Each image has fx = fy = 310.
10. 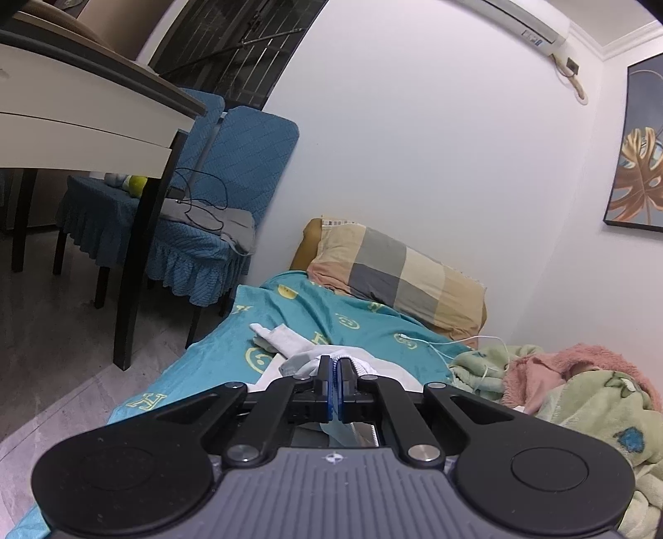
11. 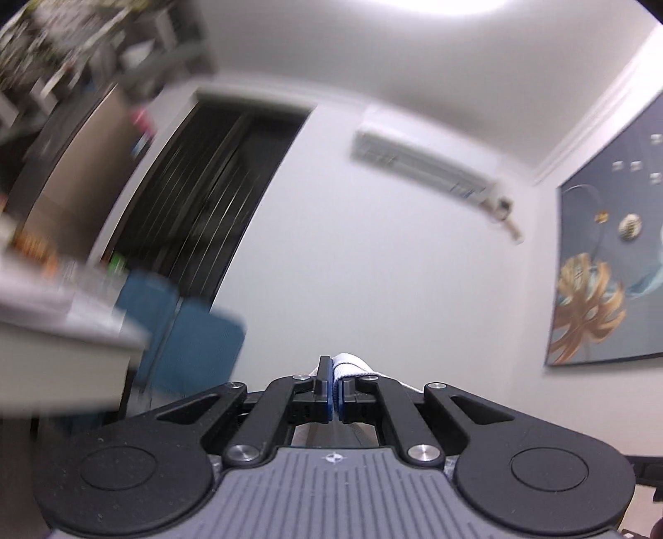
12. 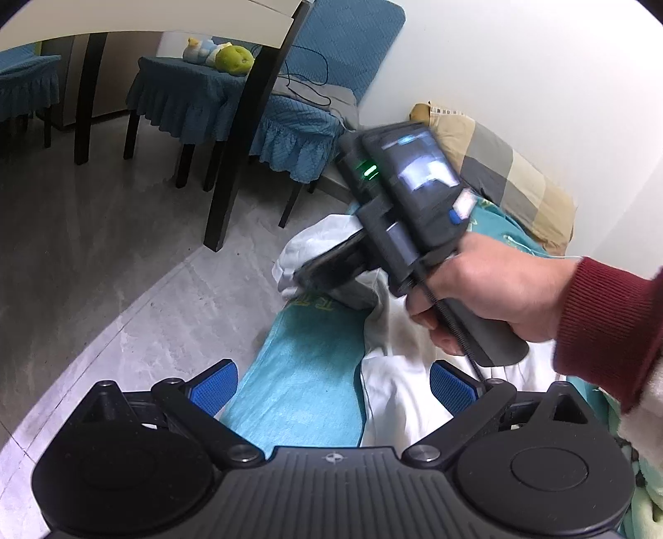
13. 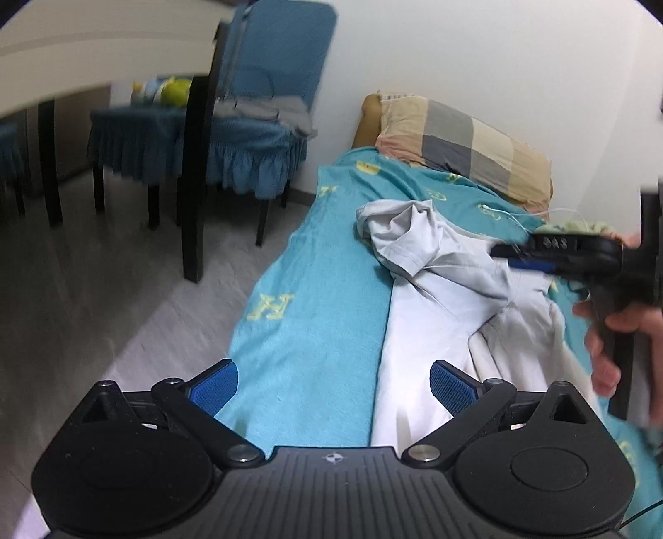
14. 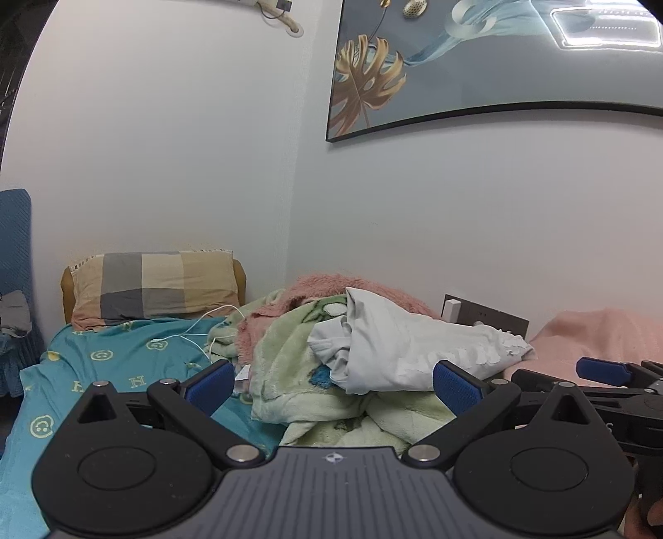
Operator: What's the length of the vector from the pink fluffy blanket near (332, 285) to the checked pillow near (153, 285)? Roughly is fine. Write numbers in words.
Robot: seven hundred thirty-nine millimetres
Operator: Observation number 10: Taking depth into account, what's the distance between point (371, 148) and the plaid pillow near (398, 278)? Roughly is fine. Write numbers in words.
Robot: five hundred ninety-eight millimetres
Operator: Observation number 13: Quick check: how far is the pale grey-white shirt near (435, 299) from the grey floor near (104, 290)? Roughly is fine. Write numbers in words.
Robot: eight hundred sixty-five millimetres
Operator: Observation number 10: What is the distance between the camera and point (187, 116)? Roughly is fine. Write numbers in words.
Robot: five hundred fifty-seven millimetres
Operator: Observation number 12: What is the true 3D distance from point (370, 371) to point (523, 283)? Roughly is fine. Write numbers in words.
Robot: one hundred thirty-one millimetres
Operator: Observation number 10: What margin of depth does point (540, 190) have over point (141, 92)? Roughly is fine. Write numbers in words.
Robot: eight hundred twenty-eight millimetres
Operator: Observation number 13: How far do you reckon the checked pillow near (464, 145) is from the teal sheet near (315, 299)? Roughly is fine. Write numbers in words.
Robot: eight hundred fifty-seven millimetres
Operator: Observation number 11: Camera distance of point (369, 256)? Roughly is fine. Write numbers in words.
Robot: one thousand five hundred thirty-eight millimetres
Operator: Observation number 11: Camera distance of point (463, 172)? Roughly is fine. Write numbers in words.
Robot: one thousand five hundred twenty-two millimetres
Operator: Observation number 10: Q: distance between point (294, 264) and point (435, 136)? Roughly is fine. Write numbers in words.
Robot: eight hundred thirty-three millimetres
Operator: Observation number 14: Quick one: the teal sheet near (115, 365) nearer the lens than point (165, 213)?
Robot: yep
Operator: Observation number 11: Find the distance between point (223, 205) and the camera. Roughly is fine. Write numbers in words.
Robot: one thousand six hundred ninety-six millimetres
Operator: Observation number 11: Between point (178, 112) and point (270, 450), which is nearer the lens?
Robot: point (270, 450)
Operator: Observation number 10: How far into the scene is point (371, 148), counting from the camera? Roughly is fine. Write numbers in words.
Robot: one thousand two hundred twenty-eight millimetres
